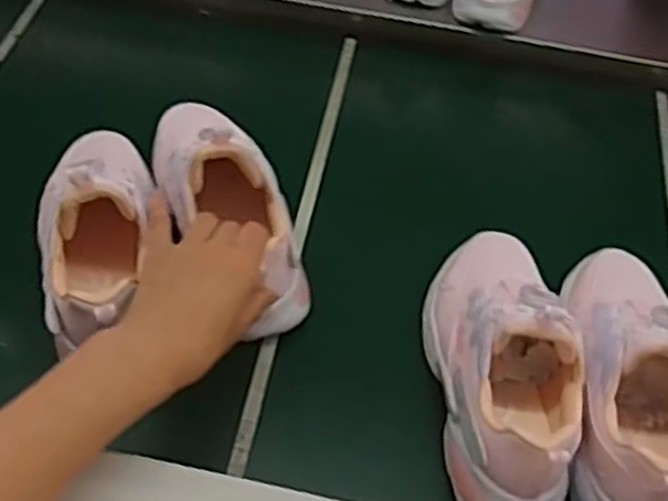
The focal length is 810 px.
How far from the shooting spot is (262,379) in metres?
0.577

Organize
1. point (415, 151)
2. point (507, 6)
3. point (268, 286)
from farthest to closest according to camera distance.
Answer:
point (415, 151) > point (507, 6) > point (268, 286)

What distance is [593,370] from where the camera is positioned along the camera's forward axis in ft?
1.710

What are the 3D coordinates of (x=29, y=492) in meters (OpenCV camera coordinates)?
(-0.146, 0.116, 0.390)

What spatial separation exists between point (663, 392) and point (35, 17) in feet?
2.171

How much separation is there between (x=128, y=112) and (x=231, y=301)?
41.5 cm

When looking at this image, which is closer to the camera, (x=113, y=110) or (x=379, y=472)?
(x=379, y=472)

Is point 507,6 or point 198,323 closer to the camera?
point 198,323

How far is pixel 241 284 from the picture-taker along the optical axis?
0.503 meters

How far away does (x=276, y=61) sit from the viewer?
2.856ft

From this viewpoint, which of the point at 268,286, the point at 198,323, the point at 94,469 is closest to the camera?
the point at 94,469

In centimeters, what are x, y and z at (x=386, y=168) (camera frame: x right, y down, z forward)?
(6.3, -9.8, 95.3)

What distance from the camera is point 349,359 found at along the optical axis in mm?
992

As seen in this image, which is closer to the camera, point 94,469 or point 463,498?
point 94,469

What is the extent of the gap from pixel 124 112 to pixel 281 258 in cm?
37.0

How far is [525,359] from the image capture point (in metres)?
0.547

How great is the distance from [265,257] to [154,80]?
391 mm

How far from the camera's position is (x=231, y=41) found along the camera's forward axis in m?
0.856

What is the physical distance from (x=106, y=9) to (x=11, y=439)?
54.6 centimetres

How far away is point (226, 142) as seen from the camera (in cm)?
54.7

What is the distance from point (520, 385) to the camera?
540mm

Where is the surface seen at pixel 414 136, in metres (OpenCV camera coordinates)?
(0.094, -0.134, 0.940)

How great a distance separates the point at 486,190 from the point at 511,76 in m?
0.158
